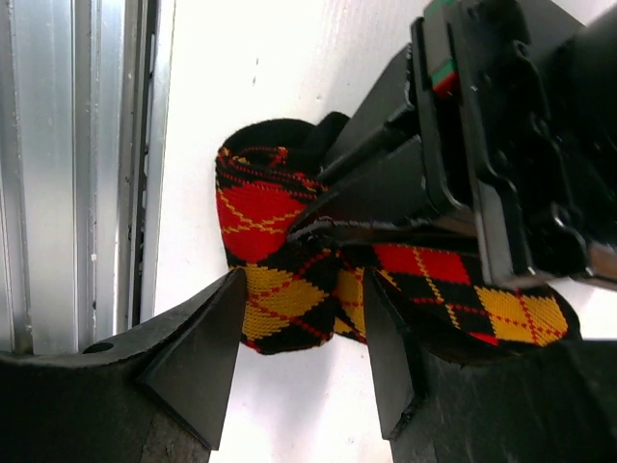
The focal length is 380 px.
How far is the surface at x=544, y=121 from the surface at x=544, y=37? About 0.028 metres.
please estimate depth for the surface at x=375, y=99 About 0.113 metres.
how far away is the surface at x=601, y=266 from the camera in this shot About 0.068 metres.
between the surface at x=247, y=379 and the surface at x=544, y=37 which is further from camera The surface at x=247, y=379.
What is the distance between the camera and the surface at x=389, y=374? About 0.091 metres.
Camera-to-surface at x=544, y=121 range? About 0.075 metres.
Give me the range from the camera to the surface at x=181, y=335. About 0.085 metres.
